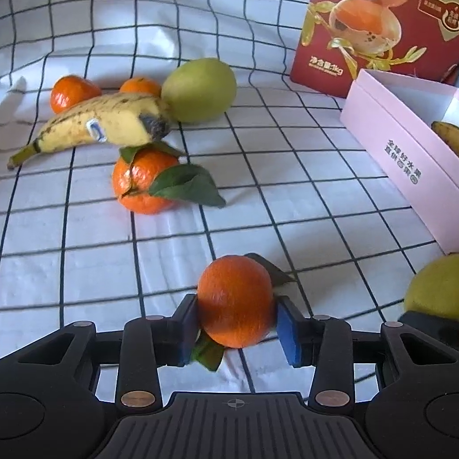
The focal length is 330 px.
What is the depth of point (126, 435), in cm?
4.8
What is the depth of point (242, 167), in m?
0.259
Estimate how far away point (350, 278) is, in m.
0.205
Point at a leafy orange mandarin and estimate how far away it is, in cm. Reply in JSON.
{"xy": [235, 301], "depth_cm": 12.8}
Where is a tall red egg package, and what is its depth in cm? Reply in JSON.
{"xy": [402, 3], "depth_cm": 27.3}
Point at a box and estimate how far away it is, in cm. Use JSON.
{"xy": [402, 152], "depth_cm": 26.0}
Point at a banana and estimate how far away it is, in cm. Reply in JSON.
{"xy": [96, 126], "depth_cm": 20.2}
